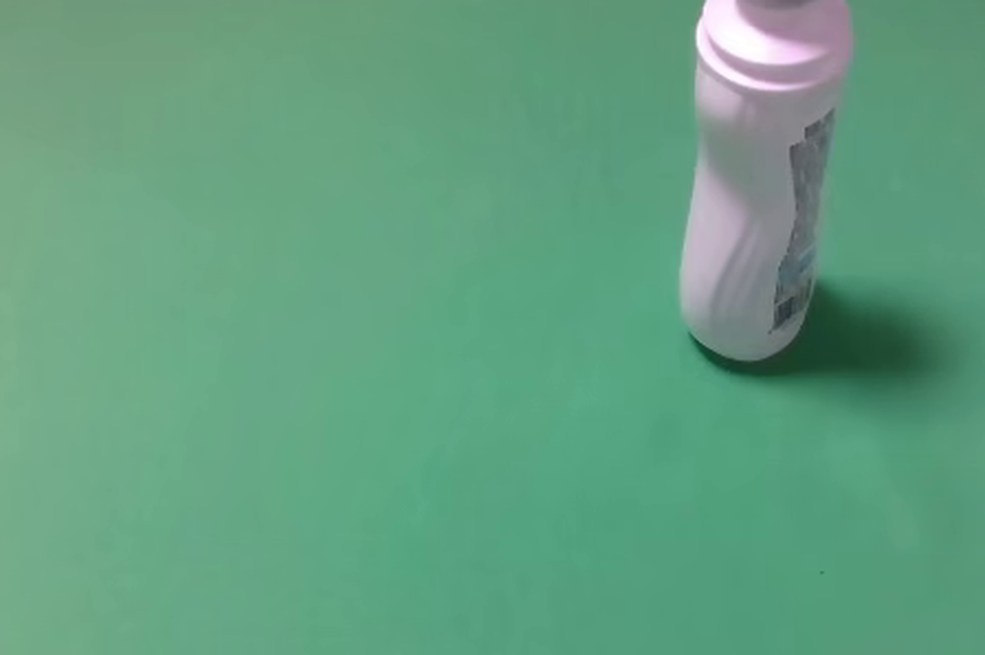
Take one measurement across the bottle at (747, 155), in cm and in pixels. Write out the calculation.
True span ≈ 3.4 cm
Opposite edges: (700, 152), (825, 161)
Span in pixels = √((825 - 700)² + (161 - 152)²) = 125 px
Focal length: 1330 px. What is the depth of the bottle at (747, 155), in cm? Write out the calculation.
Depth = focal length × true span / span in pixels = 1330 × 3.4 / 125 = 36.2 cm
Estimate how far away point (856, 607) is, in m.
0.388
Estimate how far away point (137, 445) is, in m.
0.414
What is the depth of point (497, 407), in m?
0.424
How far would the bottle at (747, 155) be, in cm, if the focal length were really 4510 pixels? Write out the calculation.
Depth = focal length × true span / span in pixels = 4510 × 3.4 / 125 = 122.7 cm
